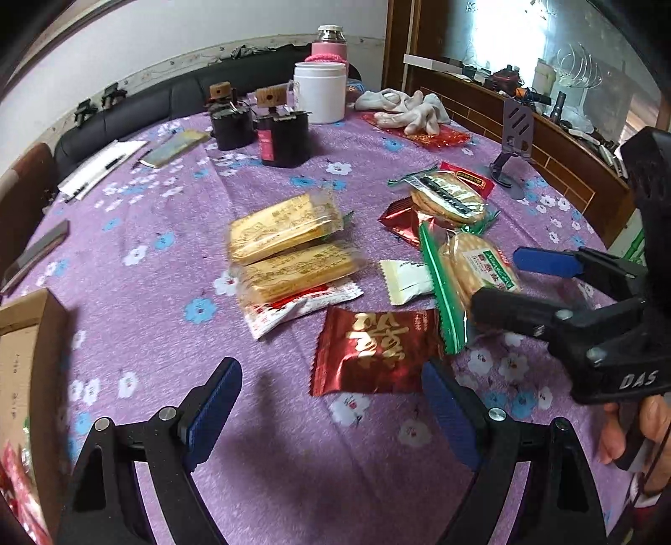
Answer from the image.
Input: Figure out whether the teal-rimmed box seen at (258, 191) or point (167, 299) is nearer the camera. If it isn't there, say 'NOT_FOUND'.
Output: NOT_FOUND
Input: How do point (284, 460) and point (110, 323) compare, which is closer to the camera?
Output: point (284, 460)
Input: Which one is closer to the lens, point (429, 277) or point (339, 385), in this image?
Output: point (339, 385)
